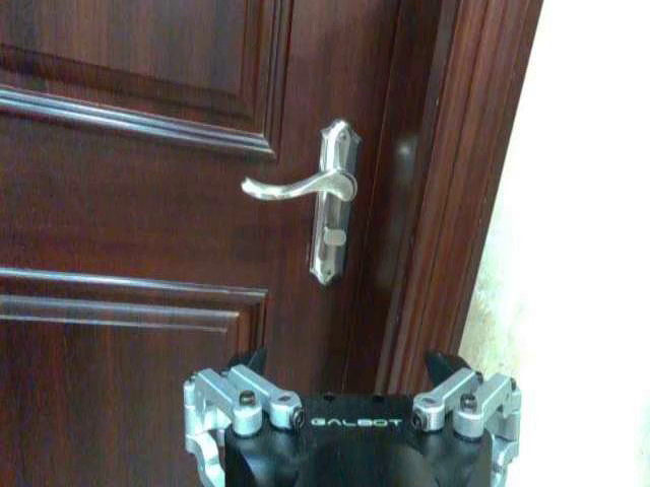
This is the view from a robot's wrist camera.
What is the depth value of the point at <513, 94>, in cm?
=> About 30.1 cm.
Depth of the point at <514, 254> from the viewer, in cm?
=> The point at <514, 254> sits about 38.9 cm away.
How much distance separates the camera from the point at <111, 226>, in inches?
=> That's 15.5 in.
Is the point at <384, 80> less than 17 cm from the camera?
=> Nope
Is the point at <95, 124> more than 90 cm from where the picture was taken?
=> Nope
